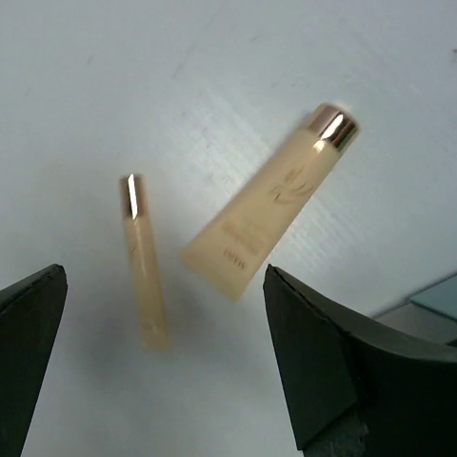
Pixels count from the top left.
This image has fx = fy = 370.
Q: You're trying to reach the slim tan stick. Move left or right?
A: Left
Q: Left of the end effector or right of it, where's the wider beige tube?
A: Right
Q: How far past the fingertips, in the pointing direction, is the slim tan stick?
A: 0.068 meters
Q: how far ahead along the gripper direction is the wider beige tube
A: 0.090 meters
